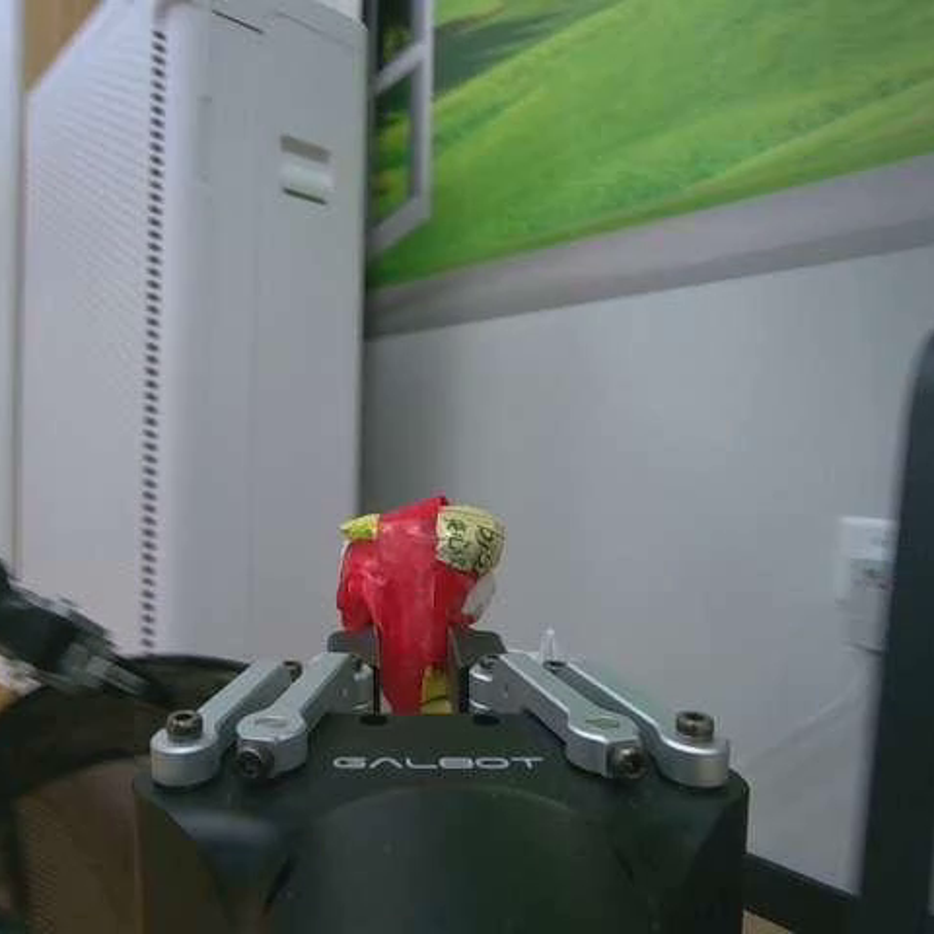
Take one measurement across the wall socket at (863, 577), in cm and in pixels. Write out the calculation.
True span ≈ 12.6 cm
Opposite edges: (858, 647), (868, 517)
Span in the image = √((868 − 858)² + (647 − 517)²) = 130 px
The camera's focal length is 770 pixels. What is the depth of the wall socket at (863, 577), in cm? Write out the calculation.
Distance from the camera = focal length × true span ÷ span in the image = 770 × 12.6 ÷ 130 = 74.6 cm
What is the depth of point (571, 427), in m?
1.02
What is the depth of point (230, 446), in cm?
90.0
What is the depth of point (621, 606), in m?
0.96
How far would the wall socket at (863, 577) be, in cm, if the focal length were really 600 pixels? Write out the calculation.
Distance from the camera = focal length × true span ÷ span in the image = 600 × 12.6 ÷ 130 = 58.2 cm
